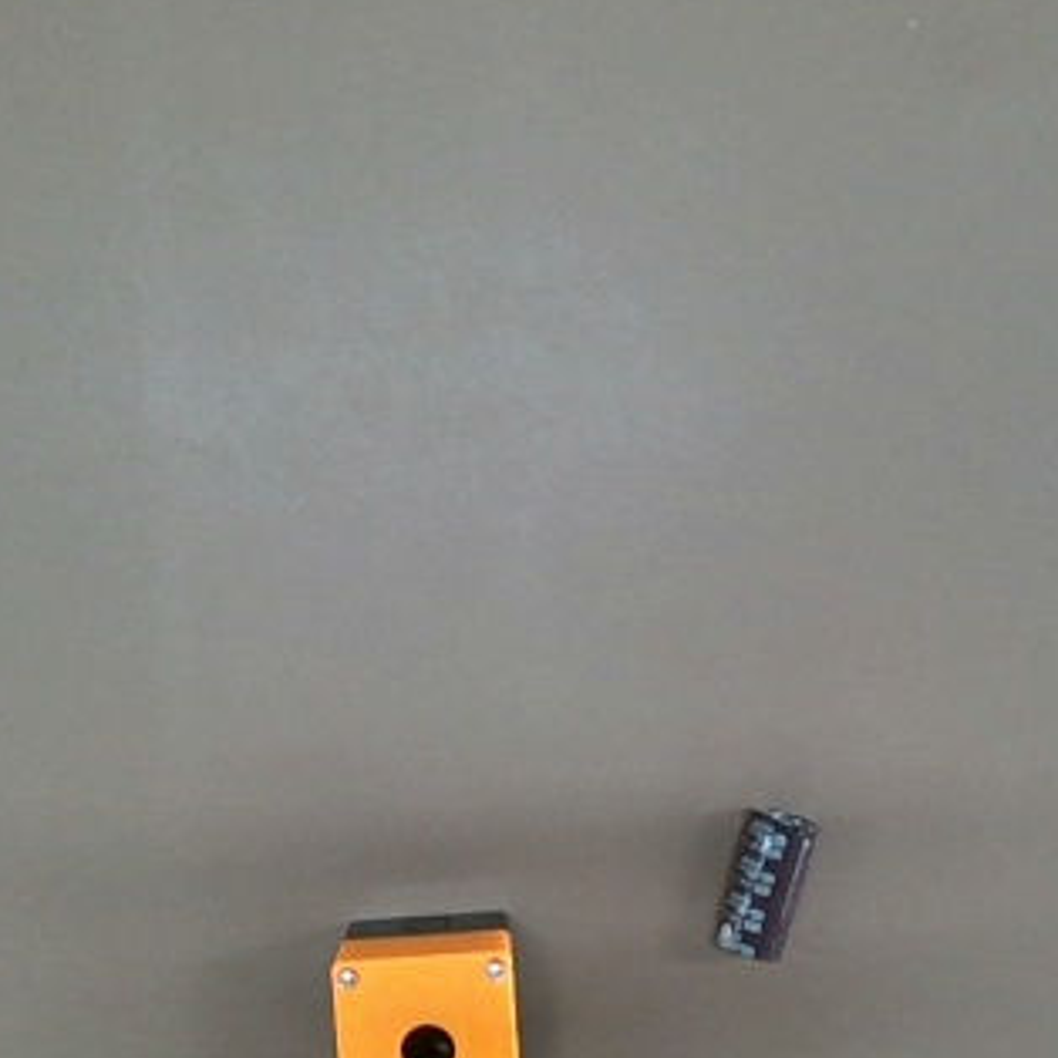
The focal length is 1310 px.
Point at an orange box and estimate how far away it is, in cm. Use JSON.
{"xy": [426, 992], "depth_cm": 51.7}
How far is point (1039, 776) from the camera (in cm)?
57.9
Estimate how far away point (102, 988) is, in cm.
57.5
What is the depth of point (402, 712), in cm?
56.6
